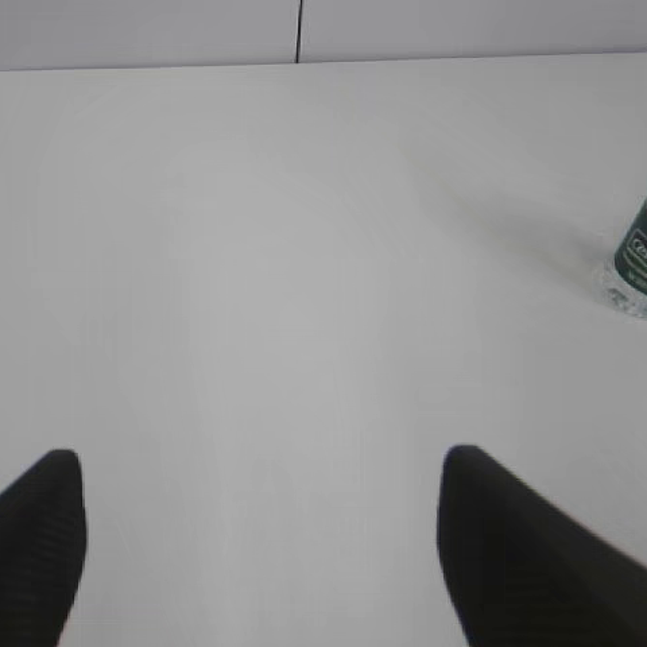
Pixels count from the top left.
(1) From the tips of the fingers, how far forward along the approach axis is the bottle? [meters] A rough figure will do. Return JSON.
Solution: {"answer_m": 0.32}
(2) In order to align with the bottle, should the arm translate left or right? Return JSON.
Solution: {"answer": "right"}
